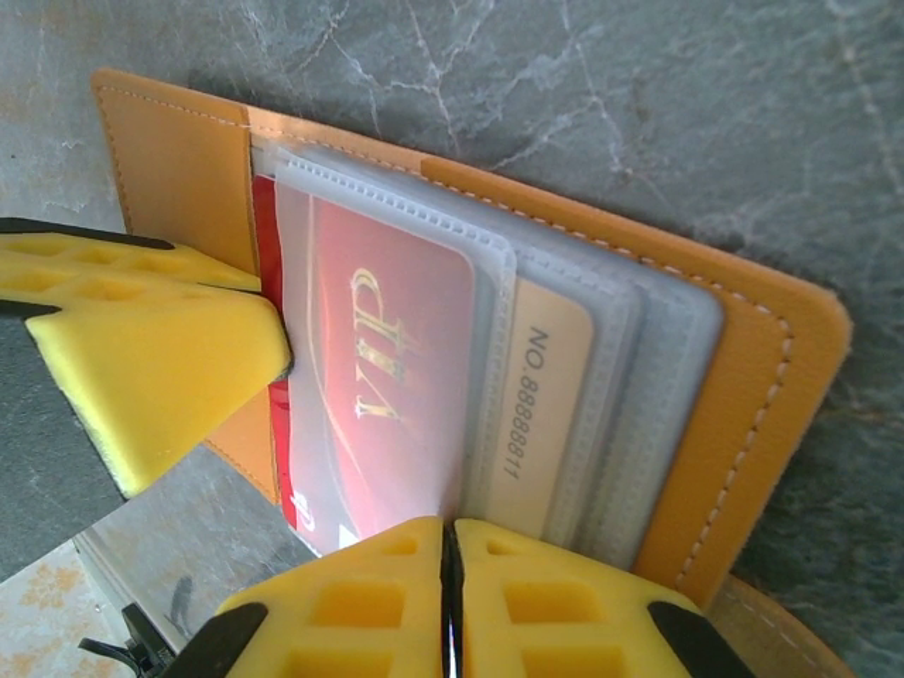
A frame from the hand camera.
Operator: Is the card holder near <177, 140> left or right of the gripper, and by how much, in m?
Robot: 0.060 m left
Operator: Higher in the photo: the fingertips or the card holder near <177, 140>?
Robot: the card holder near <177, 140>
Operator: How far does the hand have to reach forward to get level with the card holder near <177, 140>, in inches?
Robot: approx. 2.1 in
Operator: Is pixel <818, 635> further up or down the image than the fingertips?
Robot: down
